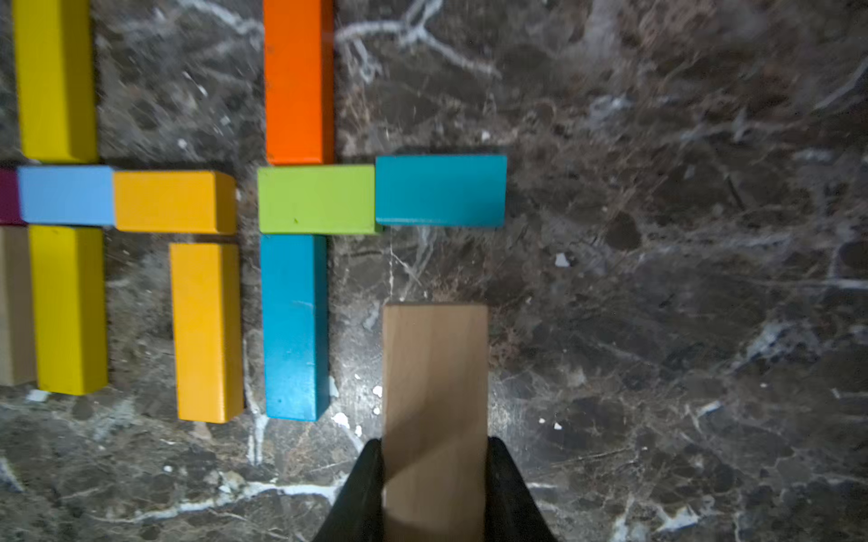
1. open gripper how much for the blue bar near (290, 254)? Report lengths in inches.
1.3
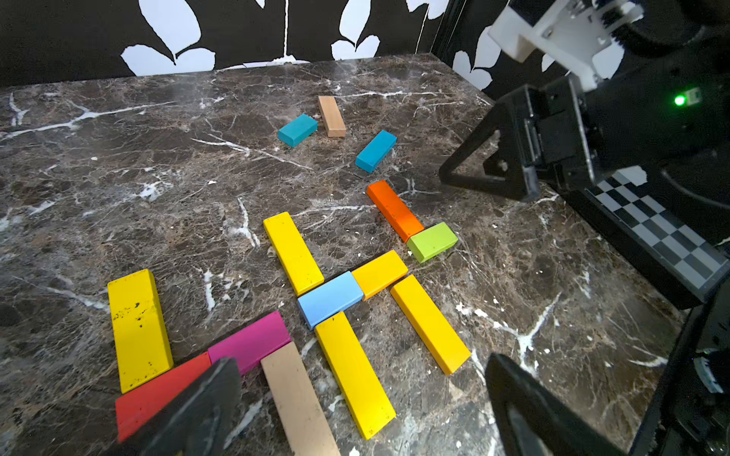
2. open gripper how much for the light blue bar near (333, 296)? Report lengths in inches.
1.2
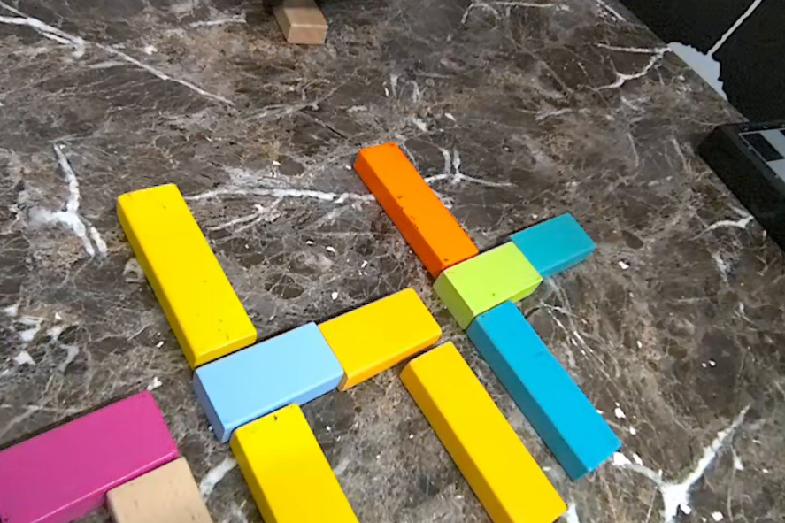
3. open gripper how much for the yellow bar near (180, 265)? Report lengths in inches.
1.2
